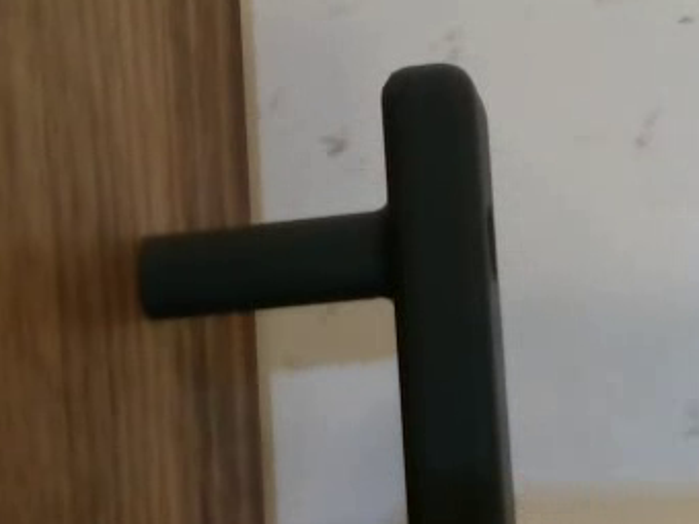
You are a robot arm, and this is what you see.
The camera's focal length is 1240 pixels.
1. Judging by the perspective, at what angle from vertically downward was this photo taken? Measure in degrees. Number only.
19
